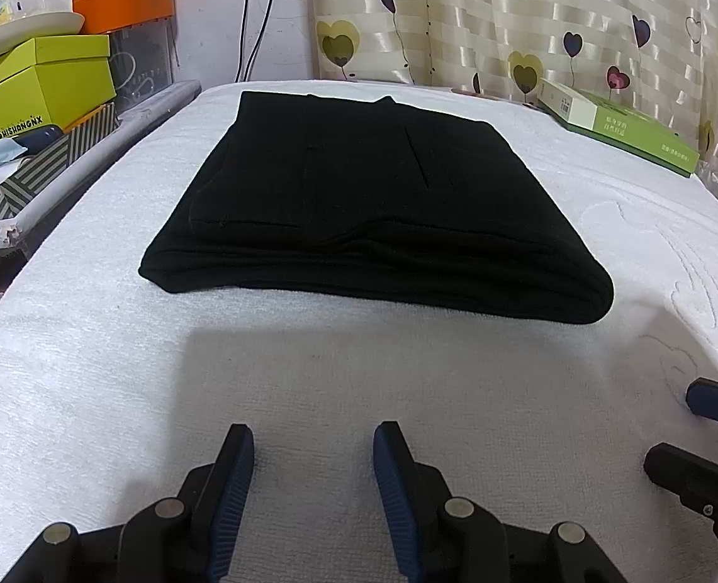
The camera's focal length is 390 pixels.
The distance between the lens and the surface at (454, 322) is 15.2 centimetres.
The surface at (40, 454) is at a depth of 9.4 centimetres.
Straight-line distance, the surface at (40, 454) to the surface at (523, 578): 15.6 centimetres.
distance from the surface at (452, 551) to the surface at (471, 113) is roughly 40.9 centimetres
